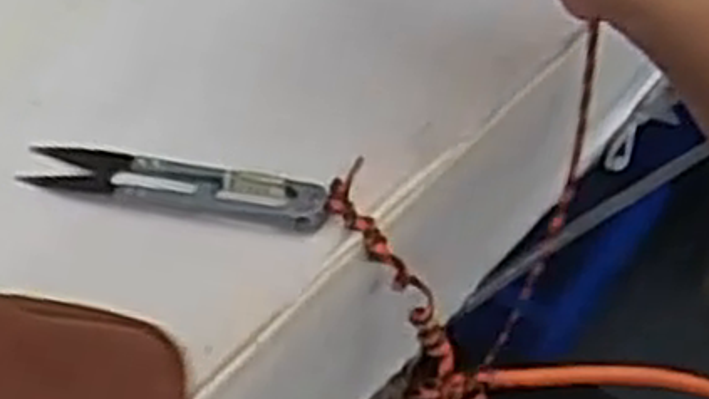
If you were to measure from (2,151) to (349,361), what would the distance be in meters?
0.141

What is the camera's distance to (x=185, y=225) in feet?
1.414

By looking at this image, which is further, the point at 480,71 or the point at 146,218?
the point at 480,71

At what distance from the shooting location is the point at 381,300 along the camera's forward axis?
17.93 inches

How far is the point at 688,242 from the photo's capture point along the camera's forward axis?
136.3 cm

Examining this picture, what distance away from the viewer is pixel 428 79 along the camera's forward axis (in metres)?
0.476

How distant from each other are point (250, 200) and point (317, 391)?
0.242 feet

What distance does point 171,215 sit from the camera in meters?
0.432

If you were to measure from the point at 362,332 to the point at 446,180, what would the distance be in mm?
62

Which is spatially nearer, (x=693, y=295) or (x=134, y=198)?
(x=134, y=198)

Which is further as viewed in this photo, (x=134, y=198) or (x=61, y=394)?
(x=134, y=198)

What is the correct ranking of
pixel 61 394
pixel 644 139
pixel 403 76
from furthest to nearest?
1. pixel 644 139
2. pixel 403 76
3. pixel 61 394

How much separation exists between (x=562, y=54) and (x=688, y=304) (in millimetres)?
951

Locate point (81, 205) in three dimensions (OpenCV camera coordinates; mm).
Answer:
(-92, 2, 436)

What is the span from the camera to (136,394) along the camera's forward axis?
0.899ft

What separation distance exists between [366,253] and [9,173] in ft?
0.412

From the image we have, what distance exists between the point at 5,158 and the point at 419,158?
14.3cm

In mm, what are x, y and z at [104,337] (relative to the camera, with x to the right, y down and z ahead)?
(-55, 30, 287)

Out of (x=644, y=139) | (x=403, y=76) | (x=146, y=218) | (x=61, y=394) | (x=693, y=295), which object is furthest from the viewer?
(x=693, y=295)

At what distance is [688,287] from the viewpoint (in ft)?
4.531

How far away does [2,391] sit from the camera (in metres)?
0.264

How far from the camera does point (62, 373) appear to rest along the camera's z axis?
274 millimetres

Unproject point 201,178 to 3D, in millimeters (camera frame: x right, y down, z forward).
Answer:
(-51, -7, 438)
